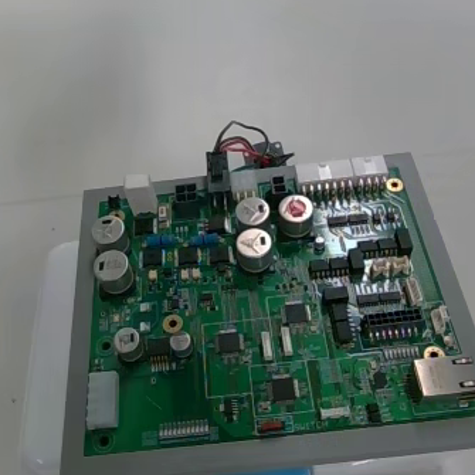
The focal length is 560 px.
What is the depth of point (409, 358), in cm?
25.2
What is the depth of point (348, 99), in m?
0.557
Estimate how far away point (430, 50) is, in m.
0.592
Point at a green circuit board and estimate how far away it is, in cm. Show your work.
Pixel: (306, 341)
Opposite edges: (91, 328), (440, 293)
Apparent span = √((440 - 91)² + (328 - 293)²) = 351 px
Actual span ≈ 17.1 cm
Depth = focal length × actual span / apparent span = 560 × 17.1 / 351 = 27.3 cm
